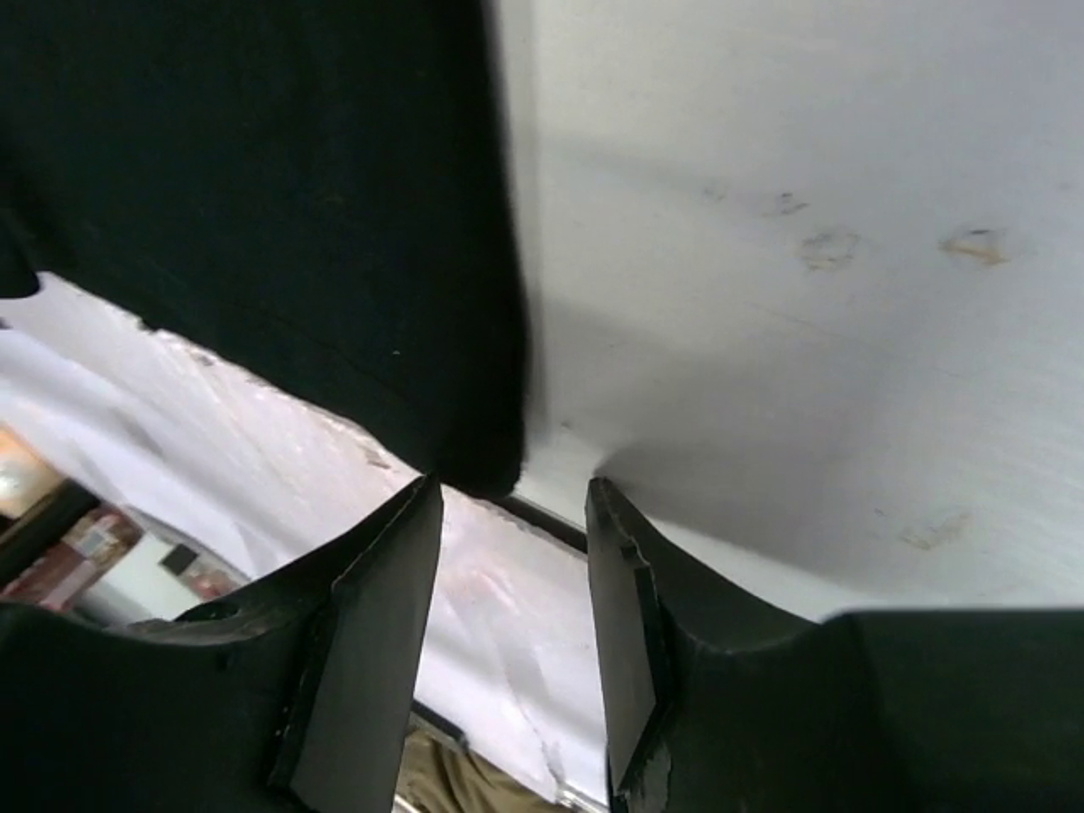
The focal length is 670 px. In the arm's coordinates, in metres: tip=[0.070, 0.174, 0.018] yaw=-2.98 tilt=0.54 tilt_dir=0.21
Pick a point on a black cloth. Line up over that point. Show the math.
Black cloth: at (268, 176)
Going straight down, the gripper lands at: (536, 460)
Offset right in the image: about -0.057 m
Offset up in the image: about 0.057 m
Image right, in the arm's axes = (cos(yaw), sin(yaw)) = (cos(-2.98), sin(-2.98)) = (-0.987, -0.161)
Image up, in the arm's axes = (-sin(yaw), cos(yaw)) = (0.161, -0.987)
Move = offset right * image right + offset up * image up = -0.057 * (-0.987, -0.161) + 0.057 * (0.161, -0.987) = (0.065, -0.047) m
Goal = tip + move = (0.070, 0.174) + (0.065, -0.047) = (0.135, 0.127) m
Length of the move = sqrt(0.065^2 + (-0.047)^2) = 0.080 m
Lined up already (within 0.02 m)? 0.080 >= 0.02, so no
